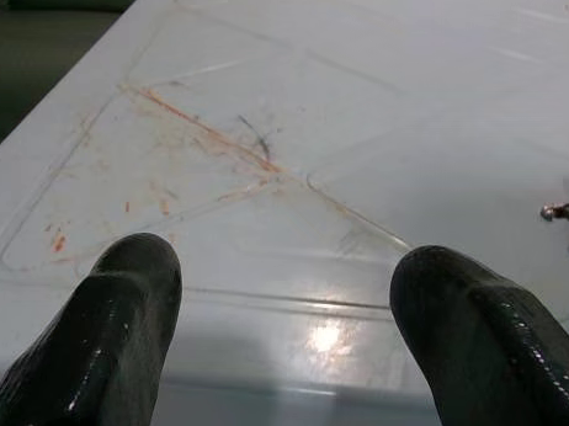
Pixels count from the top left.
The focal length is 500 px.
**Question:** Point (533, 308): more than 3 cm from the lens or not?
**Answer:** Yes

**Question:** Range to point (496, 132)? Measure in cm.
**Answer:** I'd estimate 25.6 cm.

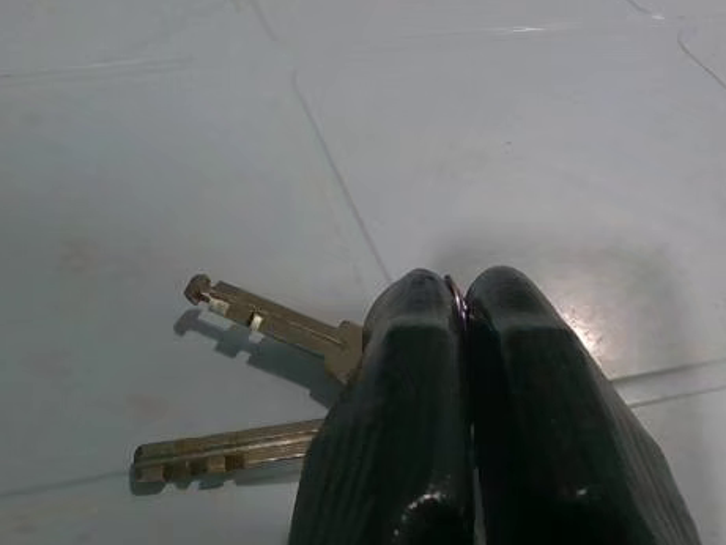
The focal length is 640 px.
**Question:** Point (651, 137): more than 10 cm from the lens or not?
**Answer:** Yes

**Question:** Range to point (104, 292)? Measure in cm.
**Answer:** I'd estimate 12.0 cm.

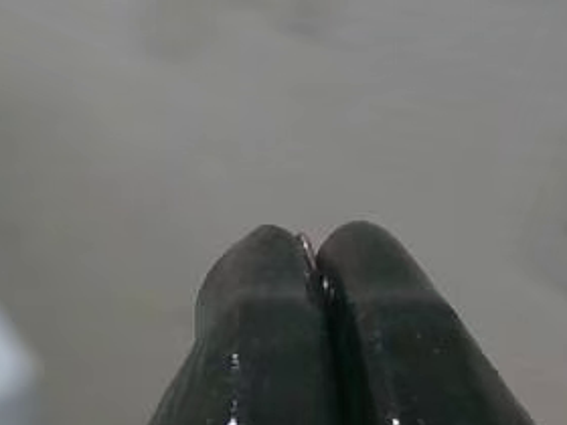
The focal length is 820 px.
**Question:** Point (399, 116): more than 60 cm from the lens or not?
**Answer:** No

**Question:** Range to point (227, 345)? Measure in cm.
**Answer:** I'd estimate 7.1 cm.

